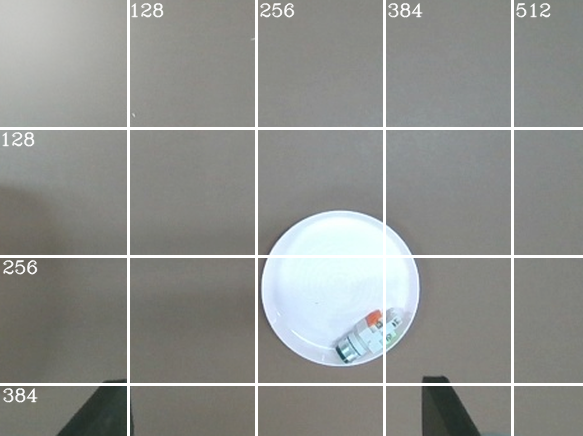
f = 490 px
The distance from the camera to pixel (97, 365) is 61.3 cm.
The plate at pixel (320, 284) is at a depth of 58.8 cm.
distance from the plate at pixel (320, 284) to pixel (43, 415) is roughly 38.0 cm
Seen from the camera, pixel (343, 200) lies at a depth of 58.2 cm.
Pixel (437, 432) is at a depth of 13.1 cm.
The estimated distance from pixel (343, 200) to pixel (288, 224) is 7.1 cm.
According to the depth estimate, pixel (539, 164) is 56.6 cm from the camera.
